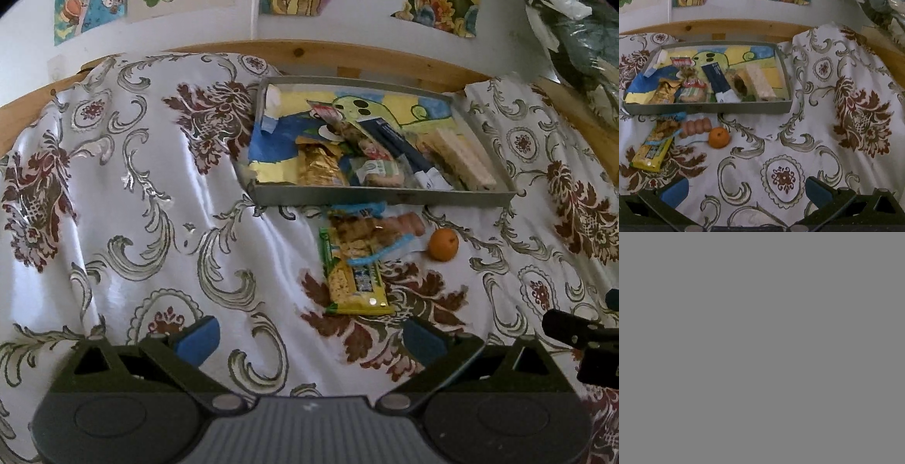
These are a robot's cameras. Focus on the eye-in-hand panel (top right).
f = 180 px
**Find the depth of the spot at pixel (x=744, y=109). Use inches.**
13.5 inches

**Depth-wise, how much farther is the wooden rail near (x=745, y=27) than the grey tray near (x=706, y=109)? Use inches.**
8.9 inches

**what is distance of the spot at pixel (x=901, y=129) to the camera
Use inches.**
8.4 inches

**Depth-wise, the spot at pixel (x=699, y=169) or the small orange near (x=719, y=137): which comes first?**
the spot at pixel (x=699, y=169)

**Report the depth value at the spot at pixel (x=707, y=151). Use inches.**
11.4 inches

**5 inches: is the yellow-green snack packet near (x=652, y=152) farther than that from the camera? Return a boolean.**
true

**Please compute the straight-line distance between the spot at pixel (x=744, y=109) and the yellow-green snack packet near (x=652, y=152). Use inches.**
7.4 inches

